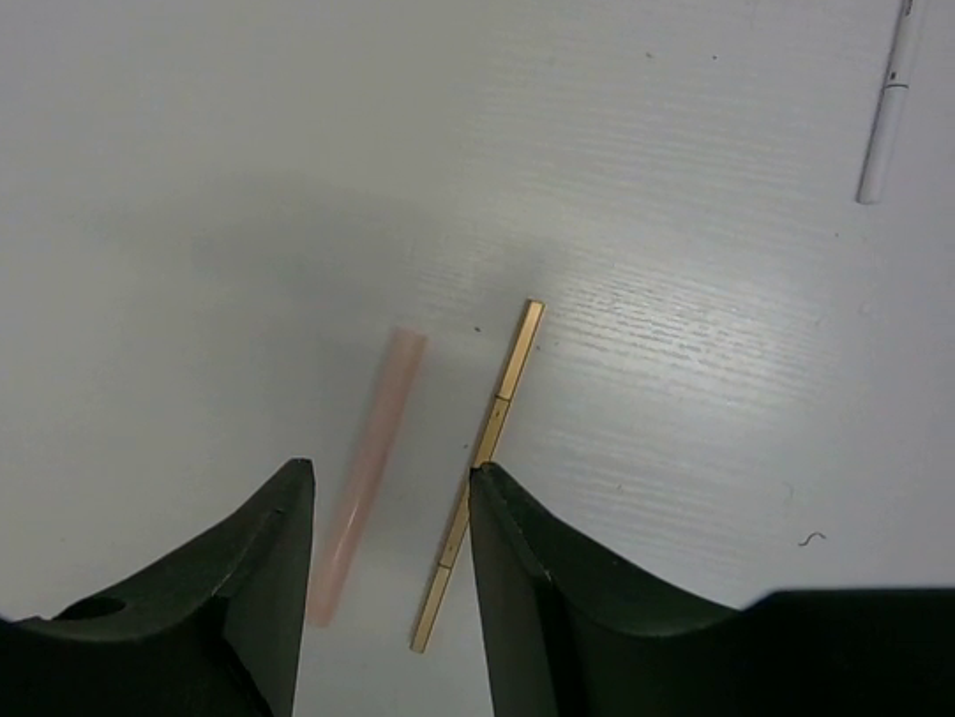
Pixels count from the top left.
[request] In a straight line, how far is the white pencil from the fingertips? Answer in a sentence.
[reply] It's 9.8 inches.
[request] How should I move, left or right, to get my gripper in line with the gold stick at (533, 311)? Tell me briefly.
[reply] From what I can see, right.
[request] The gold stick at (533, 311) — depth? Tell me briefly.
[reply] 10.6 inches or so.
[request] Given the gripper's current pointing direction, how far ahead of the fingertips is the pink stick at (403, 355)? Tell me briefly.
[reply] Roughly 4.3 inches ahead of the tips.
